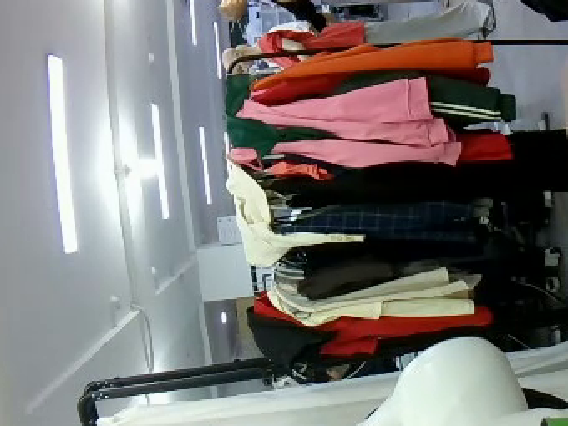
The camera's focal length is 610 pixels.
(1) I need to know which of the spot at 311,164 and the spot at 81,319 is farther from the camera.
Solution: the spot at 81,319
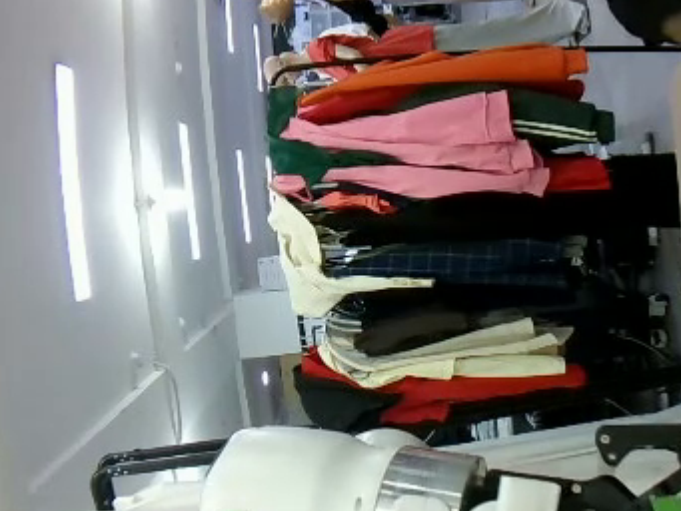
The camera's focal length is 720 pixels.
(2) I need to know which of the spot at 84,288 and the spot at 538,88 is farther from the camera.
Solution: the spot at 84,288
